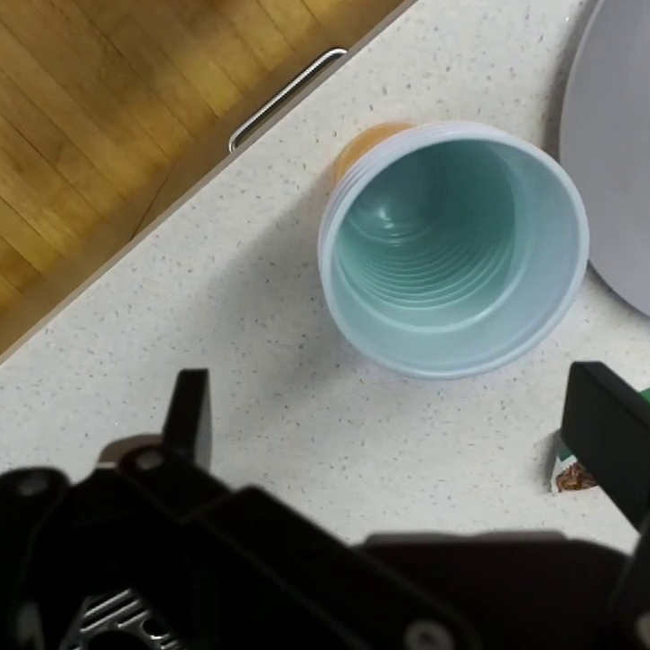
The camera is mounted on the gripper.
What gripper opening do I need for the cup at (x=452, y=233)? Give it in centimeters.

9.0

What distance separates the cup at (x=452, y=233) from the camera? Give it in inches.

12.8

